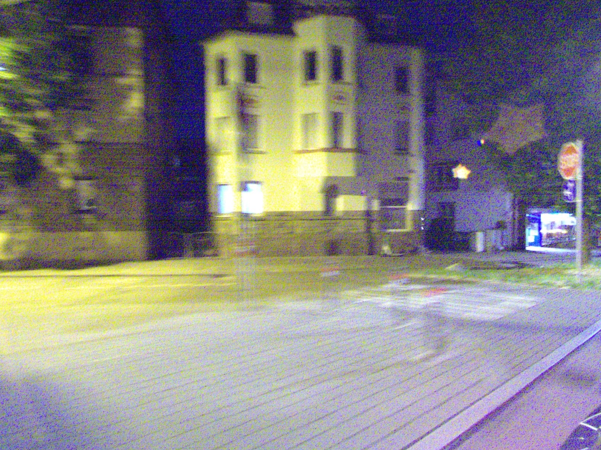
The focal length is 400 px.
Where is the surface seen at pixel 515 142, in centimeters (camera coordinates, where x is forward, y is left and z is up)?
(1447, -737, 273)

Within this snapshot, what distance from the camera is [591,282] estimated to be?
1052cm

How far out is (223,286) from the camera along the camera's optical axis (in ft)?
36.4

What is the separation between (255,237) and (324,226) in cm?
341

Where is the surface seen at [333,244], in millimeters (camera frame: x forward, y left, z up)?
(19825, -1602, -895)

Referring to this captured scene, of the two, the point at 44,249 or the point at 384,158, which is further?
the point at 384,158

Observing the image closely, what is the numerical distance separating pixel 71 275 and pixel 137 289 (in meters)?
4.69

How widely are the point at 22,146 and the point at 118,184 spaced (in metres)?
4.45

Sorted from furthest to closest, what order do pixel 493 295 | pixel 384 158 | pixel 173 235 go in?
pixel 173 235, pixel 384 158, pixel 493 295

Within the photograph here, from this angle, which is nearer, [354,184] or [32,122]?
[32,122]

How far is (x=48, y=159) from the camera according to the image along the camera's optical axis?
17.3m

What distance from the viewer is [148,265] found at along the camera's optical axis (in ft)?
52.5

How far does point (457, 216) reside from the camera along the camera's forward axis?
28.9 meters

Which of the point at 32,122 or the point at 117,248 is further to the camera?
the point at 117,248

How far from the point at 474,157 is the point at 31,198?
26.2 m

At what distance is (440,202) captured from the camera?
97.6ft

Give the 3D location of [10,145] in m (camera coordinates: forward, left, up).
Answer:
(12.91, 9.82, 2.61)

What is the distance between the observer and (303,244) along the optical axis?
1936 cm

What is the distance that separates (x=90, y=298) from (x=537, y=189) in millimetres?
14905

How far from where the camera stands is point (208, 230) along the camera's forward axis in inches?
770

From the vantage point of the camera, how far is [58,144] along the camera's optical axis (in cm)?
1738

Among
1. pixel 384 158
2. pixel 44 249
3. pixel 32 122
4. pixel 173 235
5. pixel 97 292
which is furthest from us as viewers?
pixel 173 235

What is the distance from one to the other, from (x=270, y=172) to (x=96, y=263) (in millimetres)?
8633
